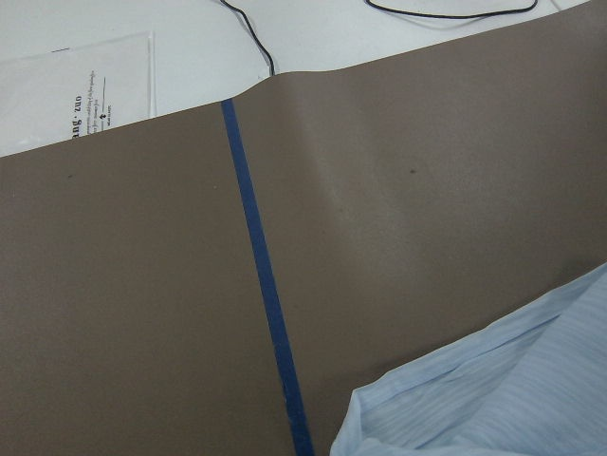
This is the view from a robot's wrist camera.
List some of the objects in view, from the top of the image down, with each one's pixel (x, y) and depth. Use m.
clear plastic bag: [56, 96]; 0.543 m
light blue striped cloth: [533, 381]; 0.250 m

